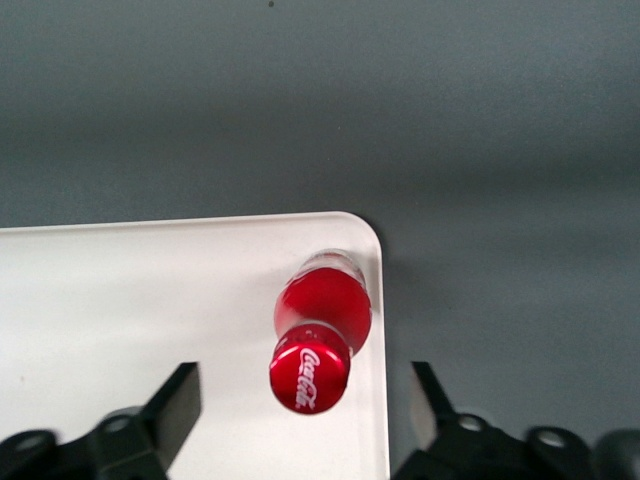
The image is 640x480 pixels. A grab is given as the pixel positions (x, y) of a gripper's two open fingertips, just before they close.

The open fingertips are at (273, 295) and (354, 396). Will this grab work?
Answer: Yes

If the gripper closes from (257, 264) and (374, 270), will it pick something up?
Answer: No

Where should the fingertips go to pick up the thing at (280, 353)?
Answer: [[254, 337], [372, 353]]

